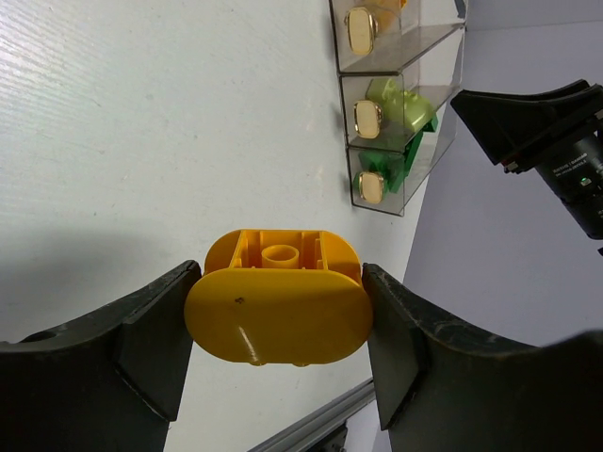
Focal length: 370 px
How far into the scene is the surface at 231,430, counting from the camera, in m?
0.359 m
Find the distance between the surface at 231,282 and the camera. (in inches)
4.4 in
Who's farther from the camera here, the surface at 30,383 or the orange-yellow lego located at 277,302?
the orange-yellow lego located at 277,302
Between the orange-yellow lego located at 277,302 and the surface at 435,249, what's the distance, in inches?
26.4 in
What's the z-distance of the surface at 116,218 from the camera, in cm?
21.8 cm
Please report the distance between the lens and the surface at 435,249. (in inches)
28.4 in
